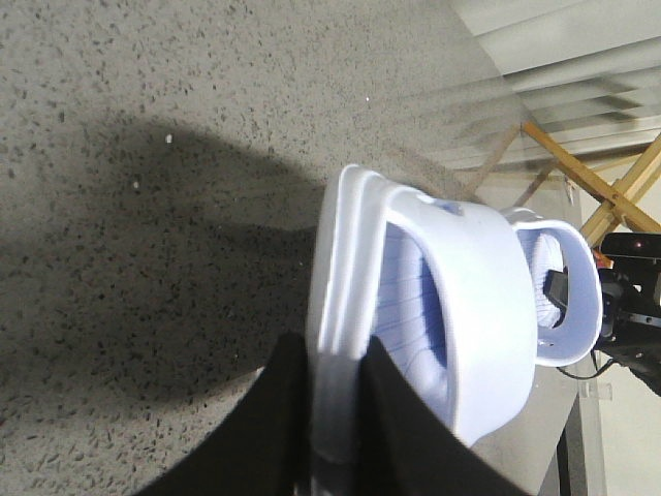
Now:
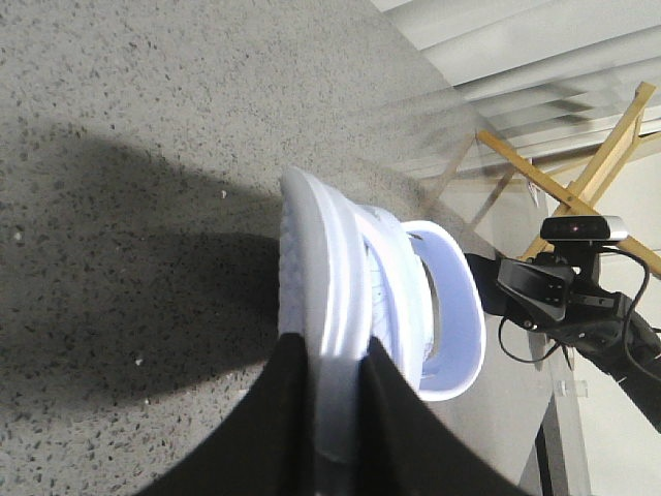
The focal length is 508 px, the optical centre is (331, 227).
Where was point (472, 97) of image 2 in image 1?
[520, 88]
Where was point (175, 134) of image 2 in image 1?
[264, 99]
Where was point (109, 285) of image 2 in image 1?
[208, 237]
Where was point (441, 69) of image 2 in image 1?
[493, 57]
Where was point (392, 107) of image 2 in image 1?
[449, 91]
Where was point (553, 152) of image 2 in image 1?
[593, 150]
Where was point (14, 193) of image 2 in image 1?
[135, 141]
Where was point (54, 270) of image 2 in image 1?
[165, 217]
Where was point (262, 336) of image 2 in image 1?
hidden
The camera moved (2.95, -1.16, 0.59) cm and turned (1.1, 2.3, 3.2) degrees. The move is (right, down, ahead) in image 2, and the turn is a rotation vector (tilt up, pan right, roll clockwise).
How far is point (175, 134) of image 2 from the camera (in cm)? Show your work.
Match in image 1: (264, 99)
Lens distortion: small
Corrected for the turn = (264, 99) rotated by (-1.1, -2.3, -3.2) degrees = (237, 113)
Parallax in x = 237 - 175 = 62 px
Pixels from centre = 237 - 331 = -94 px
Depth = (focal length × move right - pixels from centre × move ahead) / parallax = (508 × 2.95 - (-94) × 0.59) / 62 = (1498.6 - (-55.46)) / 62 = 1554.06 / 62 = 25.1 cm
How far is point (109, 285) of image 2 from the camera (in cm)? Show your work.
Match in image 1: (208, 237)
Lens distortion: small
Corrected for the turn = (208, 237) rotated by (-1.1, -2.3, -3.2) degrees = (187, 254)
Parallax in x = 187 - 109 = 78 px
Pixels from centre = 187 - 331 = -144 px
Depth = (focal length × move right - pixels from centre × move ahead) / parallax = (508 × 2.95 - (-144) × 0.59) / 78 = (1498.6 - (-84.96)) / 78 = 1583.56 / 78 = 20.3 cm
